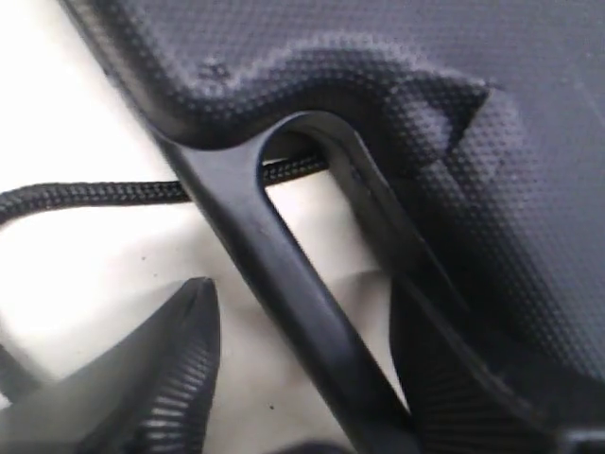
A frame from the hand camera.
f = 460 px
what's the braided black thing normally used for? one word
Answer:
Tying
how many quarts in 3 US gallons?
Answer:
There are 12 quarts in 3 US gallons.
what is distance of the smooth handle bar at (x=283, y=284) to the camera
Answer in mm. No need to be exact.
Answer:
about 95 mm
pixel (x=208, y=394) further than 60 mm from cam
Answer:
yep
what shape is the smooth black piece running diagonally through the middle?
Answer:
It's a long, straight bar.
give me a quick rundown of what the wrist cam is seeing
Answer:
A dark item with a dimpled, textured surface fills the upper right, with a smooth black bar running diagonally along it. A black braided cord passes behind the bar over a pale surface. Dark ridged gripper fingers show at the bottom.
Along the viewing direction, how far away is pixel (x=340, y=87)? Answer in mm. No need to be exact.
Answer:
about 87 mm
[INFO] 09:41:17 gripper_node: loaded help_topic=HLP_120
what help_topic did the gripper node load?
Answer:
The help topic loaded was HLP_120.
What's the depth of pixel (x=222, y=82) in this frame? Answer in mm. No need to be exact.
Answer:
about 81 mm
